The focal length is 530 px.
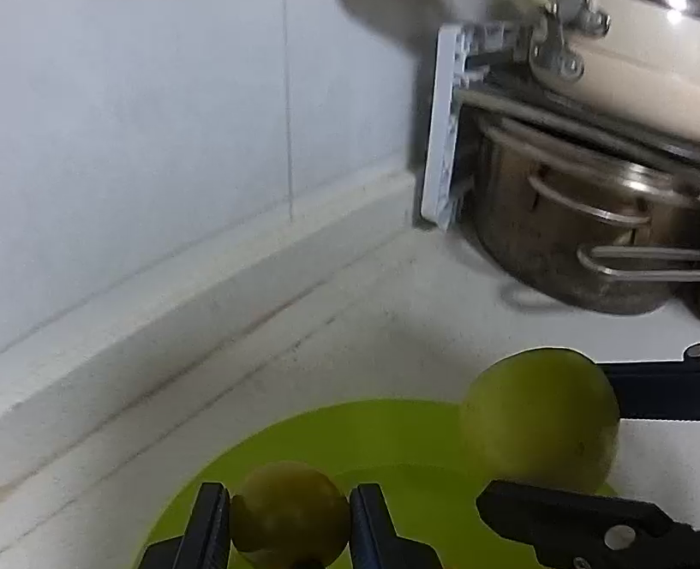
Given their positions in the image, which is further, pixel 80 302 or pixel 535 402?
pixel 80 302

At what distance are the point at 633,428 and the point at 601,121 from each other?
19.1 centimetres

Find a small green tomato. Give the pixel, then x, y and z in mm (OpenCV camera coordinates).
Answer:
(290, 518), at (-12, 49, 103)

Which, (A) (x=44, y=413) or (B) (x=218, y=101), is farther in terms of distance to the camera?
(B) (x=218, y=101)

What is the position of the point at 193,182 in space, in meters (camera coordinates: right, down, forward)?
(-0.080, -0.055, 0.263)

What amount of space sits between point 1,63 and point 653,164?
1.134 ft

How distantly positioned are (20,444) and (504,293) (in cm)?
32.3

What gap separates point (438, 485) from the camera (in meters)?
0.224

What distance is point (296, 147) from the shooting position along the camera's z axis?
12.43 inches

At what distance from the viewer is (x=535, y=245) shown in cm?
35.4

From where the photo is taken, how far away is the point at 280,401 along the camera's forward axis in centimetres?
27.2

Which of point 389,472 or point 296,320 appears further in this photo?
point 296,320

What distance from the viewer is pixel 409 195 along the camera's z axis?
0.419 meters

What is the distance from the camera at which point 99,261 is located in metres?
0.233

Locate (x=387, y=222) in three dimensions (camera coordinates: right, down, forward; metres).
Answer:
(0.030, -0.049, 0.407)

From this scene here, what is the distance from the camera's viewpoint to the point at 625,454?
25.2 cm

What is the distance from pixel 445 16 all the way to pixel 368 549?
0.407 metres

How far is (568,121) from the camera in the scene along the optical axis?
309 millimetres
